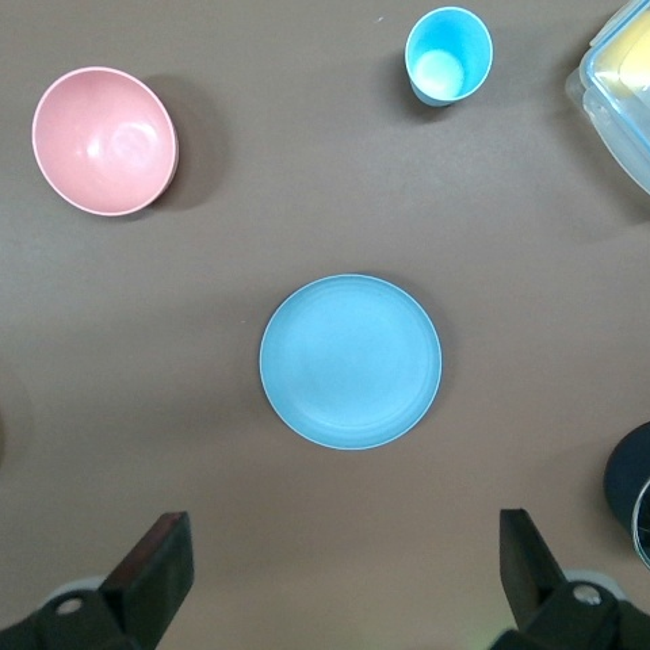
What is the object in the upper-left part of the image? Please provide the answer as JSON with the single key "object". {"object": "bowl"}
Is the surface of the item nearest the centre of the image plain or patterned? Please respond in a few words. Plain, without a pattern
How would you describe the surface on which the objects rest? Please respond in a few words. A smooth, greyish-brown flat surface
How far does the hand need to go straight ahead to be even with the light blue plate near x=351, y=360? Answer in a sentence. The light blue plate near x=351, y=360 is 16.7 inches ahead.
